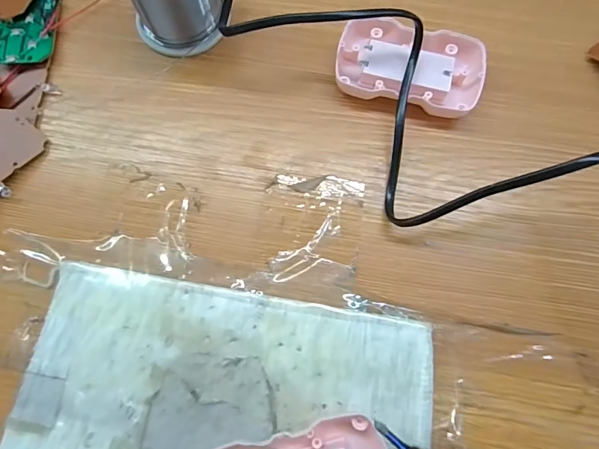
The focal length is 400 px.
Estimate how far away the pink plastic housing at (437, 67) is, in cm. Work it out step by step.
Opposite edges: (336, 50), (484, 83)
Actual size: about 9.5 cm
Apparent size = sqrt((484 - 336)^2 + (83 - 50)^2) = 152 px
Depth = focal length * actual size / apparent size = 400 * 9.5 / 152 = 25.0 cm
